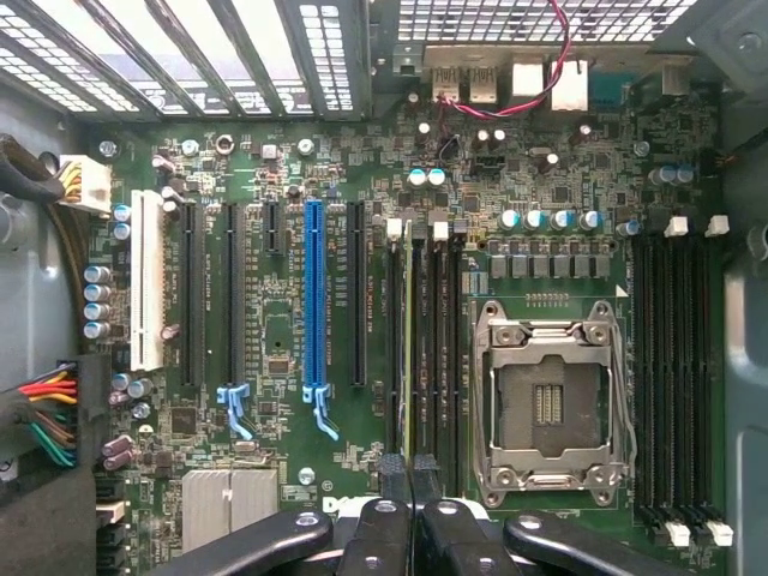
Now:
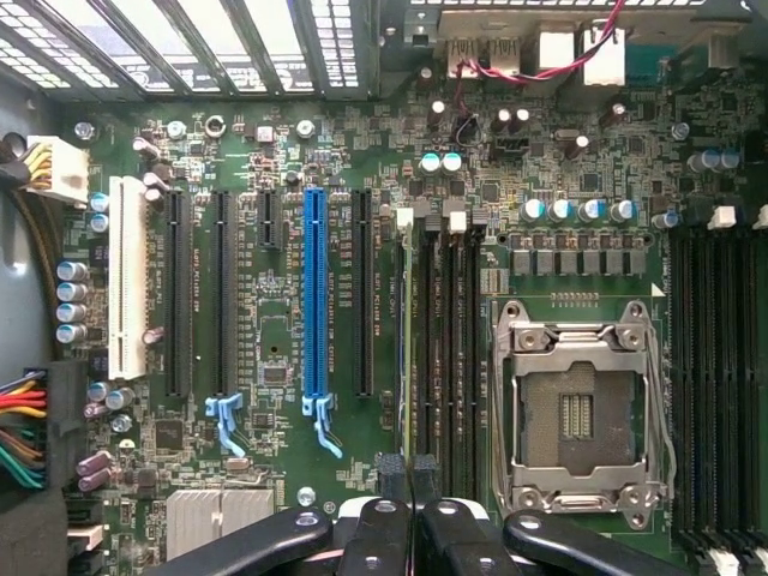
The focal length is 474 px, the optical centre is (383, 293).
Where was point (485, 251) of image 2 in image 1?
[466, 256]
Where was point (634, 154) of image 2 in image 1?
[600, 169]
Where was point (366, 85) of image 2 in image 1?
[360, 108]
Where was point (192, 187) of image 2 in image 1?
[204, 199]
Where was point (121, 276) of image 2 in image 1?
[142, 279]
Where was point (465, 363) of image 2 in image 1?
[448, 356]
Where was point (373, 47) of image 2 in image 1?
[366, 76]
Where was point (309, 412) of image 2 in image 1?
[308, 399]
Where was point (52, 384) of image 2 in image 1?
[81, 375]
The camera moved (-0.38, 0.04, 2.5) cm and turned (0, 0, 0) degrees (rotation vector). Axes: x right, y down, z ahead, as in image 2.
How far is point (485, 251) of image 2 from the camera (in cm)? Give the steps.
In image 1: (466, 256)
Lens distortion: small
Without the rotation = (466, 256) rotated by (0, 0, 0) degrees = (466, 256)
Parallax in x = 466 − 485 = -19 px
Pixels from centre = 466 − 383 = 83 px
Depth = (focal length × move right − pixels from centre × move ahead) / parallax = (474 × (-0.38) − 83 × 2.5) / (-19) = (-180.12 − 207.5) / (-19) = -387.62 / (-19) = 20.4 cm
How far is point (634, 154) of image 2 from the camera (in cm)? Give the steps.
In image 1: (600, 169)
Lens distortion: small
Without the rotation = (600, 169) rotated by (0, 0, 0) degrees = (600, 169)
Parallax in x = 600 − 634 = -34 px
Pixels from centre = 600 − 383 = 217 px
Depth = (focal length × move right − pixels from centre × move ahead) / parallax = (474 × (-0.38) − 217 × 2.5) / (-34) = (-180.12 − 542.5) / (-34) = -722.62 / (-34) = 21.3 cm
